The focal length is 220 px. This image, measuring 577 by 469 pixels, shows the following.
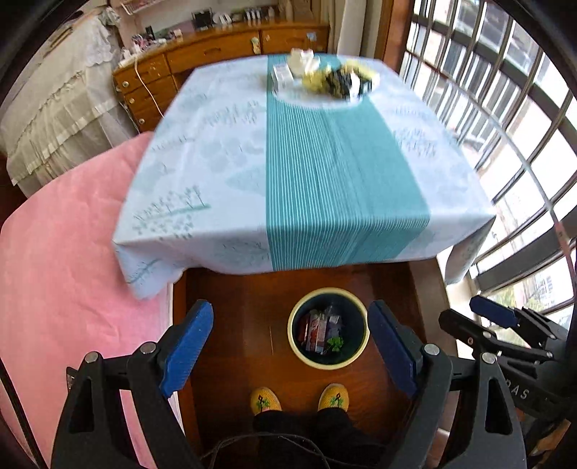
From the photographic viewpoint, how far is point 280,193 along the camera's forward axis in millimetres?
272

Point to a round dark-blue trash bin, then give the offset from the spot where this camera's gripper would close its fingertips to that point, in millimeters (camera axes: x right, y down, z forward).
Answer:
[298, 318], offset (34, 224, 608)

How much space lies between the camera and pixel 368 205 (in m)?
0.27

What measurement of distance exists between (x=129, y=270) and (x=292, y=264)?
0.26m

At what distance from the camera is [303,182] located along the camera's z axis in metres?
0.28

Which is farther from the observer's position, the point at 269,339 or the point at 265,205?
the point at 269,339

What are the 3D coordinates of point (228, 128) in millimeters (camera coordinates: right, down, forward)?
(-101, -195, 335)

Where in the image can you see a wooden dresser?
[216,54]

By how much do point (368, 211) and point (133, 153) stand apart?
640 millimetres

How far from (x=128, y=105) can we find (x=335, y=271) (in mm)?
1421

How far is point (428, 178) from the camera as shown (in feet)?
0.96

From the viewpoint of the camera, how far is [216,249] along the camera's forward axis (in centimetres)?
27.7

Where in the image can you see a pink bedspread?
(65,253)

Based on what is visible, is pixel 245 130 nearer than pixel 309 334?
Yes

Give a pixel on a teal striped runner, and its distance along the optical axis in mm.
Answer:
[335,173], 287 mm

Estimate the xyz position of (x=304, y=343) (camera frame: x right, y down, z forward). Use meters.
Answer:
(0.059, 0.352, 0.725)

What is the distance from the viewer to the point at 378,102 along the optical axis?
37.7 centimetres

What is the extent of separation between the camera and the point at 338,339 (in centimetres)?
70.4

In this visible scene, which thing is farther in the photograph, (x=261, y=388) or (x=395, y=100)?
(x=261, y=388)

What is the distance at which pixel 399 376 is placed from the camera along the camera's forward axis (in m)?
0.07

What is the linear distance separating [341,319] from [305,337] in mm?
141
